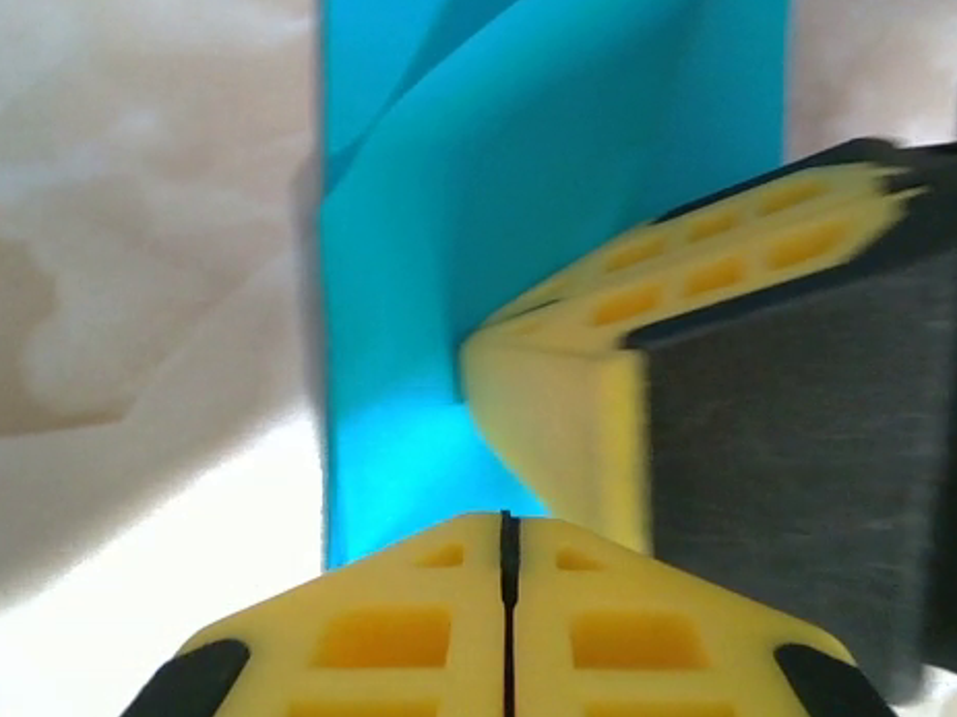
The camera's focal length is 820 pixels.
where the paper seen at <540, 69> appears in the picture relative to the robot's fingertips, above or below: above
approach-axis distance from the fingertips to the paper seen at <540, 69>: 5.8 centimeters
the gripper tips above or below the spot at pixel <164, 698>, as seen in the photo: above
